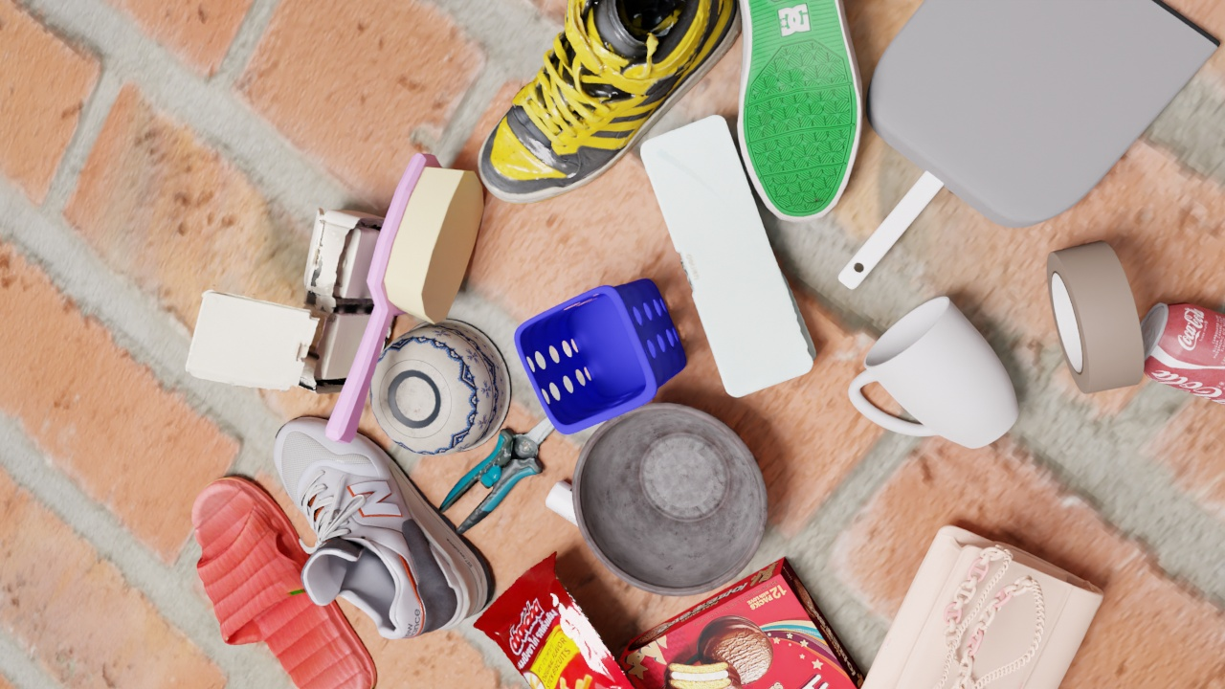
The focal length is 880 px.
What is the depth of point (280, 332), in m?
0.630
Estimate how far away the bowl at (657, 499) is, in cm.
66.7
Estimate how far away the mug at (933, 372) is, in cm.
61.2
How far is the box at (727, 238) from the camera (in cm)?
63.9
